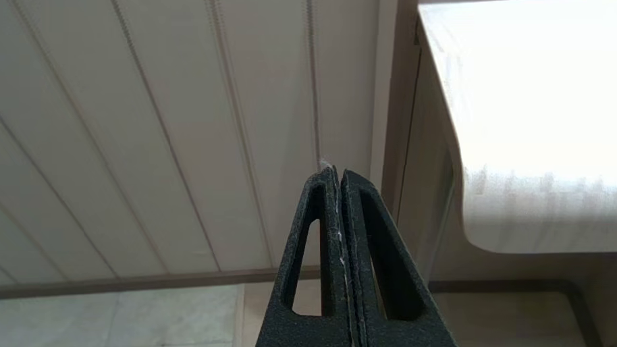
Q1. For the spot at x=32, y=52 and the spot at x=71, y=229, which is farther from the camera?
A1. the spot at x=71, y=229

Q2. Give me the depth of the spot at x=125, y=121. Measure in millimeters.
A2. roughly 810 millimeters

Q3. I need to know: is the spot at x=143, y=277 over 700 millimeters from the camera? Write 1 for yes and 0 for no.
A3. 1

